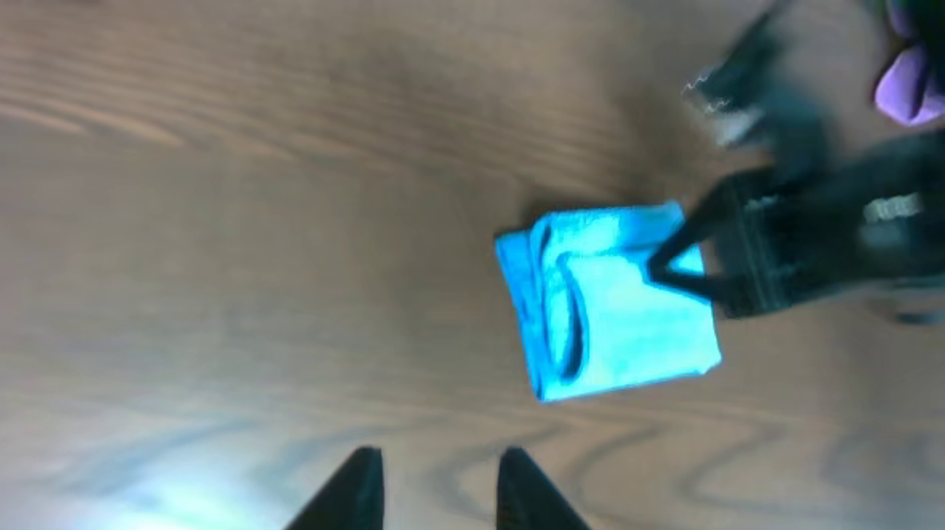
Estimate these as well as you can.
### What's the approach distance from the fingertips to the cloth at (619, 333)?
24.3 centimeters

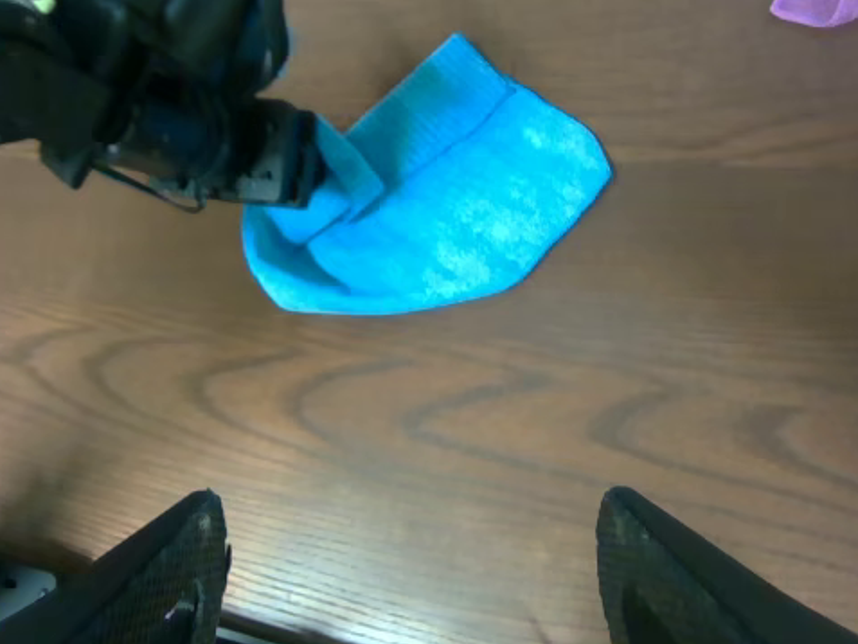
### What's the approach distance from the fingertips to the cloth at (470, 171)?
41.6 centimeters

